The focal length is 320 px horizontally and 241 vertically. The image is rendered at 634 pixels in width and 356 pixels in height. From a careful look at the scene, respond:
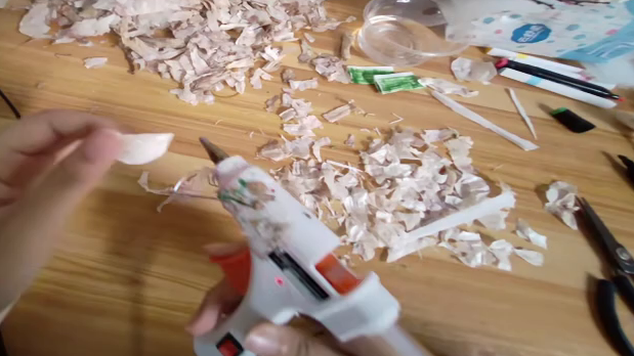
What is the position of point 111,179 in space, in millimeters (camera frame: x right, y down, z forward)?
(-165, 7, 246)

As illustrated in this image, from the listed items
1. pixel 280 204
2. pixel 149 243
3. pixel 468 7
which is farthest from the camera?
pixel 468 7

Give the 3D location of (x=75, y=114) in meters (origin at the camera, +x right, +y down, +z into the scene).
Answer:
(-0.097, -0.030, 0.110)

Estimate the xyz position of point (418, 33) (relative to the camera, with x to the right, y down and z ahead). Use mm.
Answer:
(124, -225, 380)

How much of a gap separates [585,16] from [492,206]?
28.3 centimetres

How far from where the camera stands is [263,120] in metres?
0.31

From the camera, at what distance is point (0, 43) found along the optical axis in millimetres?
224

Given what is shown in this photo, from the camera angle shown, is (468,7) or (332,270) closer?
(332,270)

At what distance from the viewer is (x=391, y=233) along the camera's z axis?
1.037 feet

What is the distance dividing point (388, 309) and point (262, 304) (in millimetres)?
51

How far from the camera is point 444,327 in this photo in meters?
0.33

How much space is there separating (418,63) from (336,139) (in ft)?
0.55

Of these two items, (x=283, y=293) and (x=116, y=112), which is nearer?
(x=283, y=293)

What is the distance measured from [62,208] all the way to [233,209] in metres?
0.07

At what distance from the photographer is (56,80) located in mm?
242

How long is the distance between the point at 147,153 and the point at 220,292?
105 mm

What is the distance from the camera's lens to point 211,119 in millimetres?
290

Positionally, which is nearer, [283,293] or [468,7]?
[283,293]

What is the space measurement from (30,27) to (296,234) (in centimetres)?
36.6

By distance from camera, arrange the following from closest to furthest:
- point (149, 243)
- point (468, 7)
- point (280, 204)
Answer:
1. point (280, 204)
2. point (149, 243)
3. point (468, 7)

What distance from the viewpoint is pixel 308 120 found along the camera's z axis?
31.9 cm

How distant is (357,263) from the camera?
0.31 meters

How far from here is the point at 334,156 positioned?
32.4 centimetres
